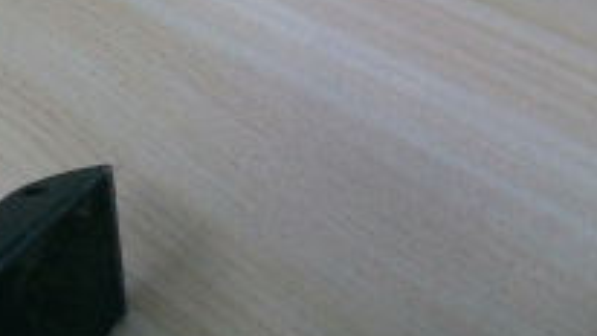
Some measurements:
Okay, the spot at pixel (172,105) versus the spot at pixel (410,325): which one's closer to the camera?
the spot at pixel (410,325)
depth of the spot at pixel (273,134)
around 0.112 m
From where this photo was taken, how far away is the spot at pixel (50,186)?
around 0.079 m
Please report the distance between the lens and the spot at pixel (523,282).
around 0.097 m
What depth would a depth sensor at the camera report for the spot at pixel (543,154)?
around 0.105 m
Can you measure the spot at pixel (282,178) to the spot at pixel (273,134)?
around 0.009 m
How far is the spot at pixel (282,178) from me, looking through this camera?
around 0.109 m
